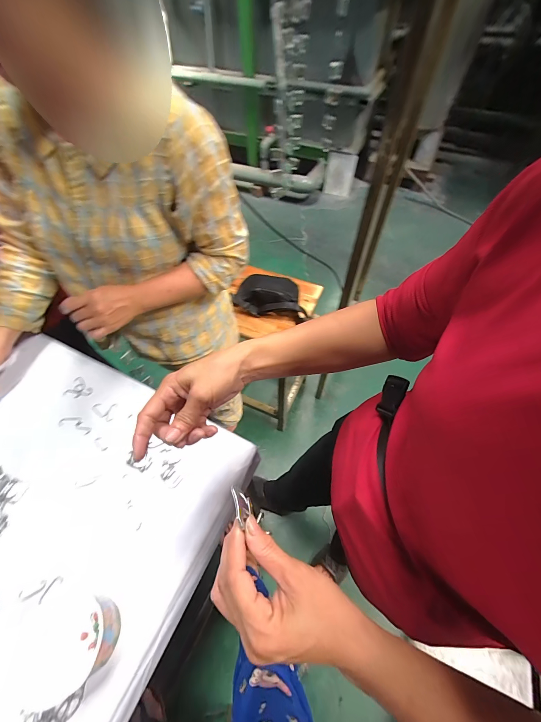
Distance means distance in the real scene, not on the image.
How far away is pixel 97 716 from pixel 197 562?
0.572 ft

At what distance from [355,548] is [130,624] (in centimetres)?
31.2

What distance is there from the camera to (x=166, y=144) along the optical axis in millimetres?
425

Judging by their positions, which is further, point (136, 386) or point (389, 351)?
point (136, 386)

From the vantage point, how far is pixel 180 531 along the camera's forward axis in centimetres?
44.2

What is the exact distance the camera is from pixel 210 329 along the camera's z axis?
0.709 m

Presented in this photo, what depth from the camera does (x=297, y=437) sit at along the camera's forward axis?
1.384 m

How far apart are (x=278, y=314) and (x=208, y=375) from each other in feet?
2.187

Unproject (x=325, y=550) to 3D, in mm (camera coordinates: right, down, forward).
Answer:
(200, 692, 1063)

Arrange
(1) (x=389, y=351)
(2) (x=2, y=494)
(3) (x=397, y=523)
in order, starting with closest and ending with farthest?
1. (3) (x=397, y=523)
2. (1) (x=389, y=351)
3. (2) (x=2, y=494)

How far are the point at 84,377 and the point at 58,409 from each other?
7.3 centimetres

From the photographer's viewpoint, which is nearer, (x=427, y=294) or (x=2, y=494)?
(x=427, y=294)

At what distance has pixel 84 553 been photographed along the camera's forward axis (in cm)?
42.4

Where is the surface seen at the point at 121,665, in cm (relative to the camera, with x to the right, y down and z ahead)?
(-18.6, 37.9, 36.3)

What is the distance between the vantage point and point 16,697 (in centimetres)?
33.8

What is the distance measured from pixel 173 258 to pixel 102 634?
21.76 inches

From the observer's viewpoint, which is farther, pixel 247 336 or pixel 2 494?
pixel 247 336

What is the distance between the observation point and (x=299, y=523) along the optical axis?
1.146 meters

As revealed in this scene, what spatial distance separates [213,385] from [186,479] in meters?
0.271

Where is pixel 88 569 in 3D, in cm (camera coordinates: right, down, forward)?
(-25.8, 29.5, 41.4)

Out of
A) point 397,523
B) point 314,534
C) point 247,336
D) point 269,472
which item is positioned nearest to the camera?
point 397,523

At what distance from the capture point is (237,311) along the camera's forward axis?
92.5 centimetres

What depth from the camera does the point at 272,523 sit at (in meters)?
1.132
